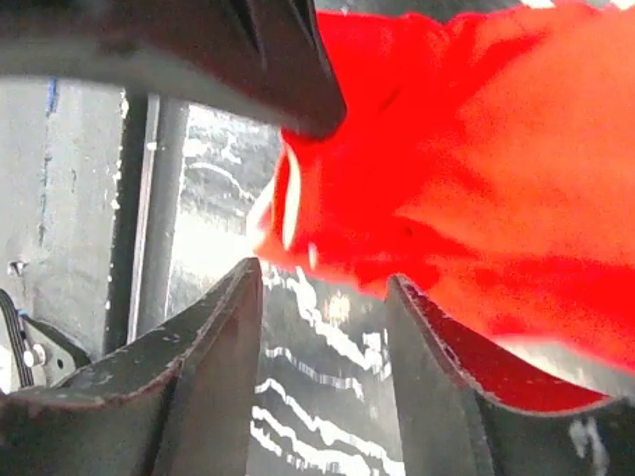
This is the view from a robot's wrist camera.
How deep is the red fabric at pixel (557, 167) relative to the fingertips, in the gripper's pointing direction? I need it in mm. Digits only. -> 27
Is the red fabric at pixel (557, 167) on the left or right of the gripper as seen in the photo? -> right
